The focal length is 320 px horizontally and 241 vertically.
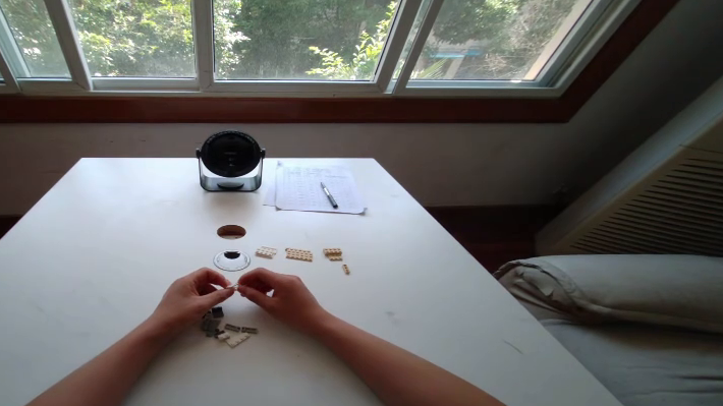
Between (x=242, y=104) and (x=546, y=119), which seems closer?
(x=242, y=104)

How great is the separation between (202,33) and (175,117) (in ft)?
1.522

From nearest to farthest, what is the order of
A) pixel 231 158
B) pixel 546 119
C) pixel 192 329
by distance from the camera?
pixel 192 329 < pixel 231 158 < pixel 546 119

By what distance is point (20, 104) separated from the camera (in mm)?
941

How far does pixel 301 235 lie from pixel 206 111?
109.1cm

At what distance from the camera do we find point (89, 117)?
3.728 feet

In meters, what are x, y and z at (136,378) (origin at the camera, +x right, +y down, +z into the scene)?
(-0.241, 0.265, 0.274)

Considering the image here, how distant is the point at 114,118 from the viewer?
119.8 cm

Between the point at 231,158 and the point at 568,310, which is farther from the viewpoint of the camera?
the point at 568,310

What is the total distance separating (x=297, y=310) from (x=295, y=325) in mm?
32

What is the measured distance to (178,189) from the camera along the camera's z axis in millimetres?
735

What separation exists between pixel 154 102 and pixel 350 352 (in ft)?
4.570

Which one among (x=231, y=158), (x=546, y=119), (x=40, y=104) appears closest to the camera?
(x=231, y=158)

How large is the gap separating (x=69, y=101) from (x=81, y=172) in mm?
635

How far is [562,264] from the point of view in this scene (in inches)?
47.62

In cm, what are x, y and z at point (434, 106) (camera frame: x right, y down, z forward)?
(27.9, -56.1, 171.1)

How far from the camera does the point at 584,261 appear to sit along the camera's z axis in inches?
47.38

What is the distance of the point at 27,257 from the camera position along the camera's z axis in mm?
395

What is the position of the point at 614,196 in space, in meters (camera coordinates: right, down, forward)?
(1.070, -0.015, 2.012)

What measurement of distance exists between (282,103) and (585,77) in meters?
1.274

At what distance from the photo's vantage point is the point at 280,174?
891 millimetres

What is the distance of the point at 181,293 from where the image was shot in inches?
14.02
